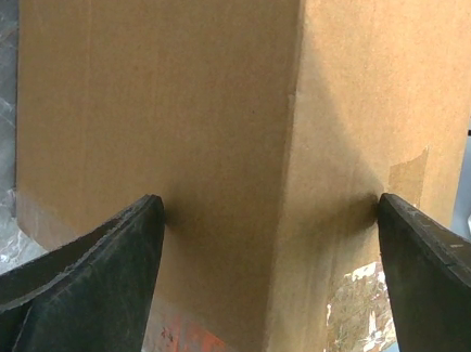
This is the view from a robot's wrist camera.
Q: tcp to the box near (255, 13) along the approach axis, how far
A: roughly 1.8 cm
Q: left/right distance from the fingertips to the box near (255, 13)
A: 0.3 cm left
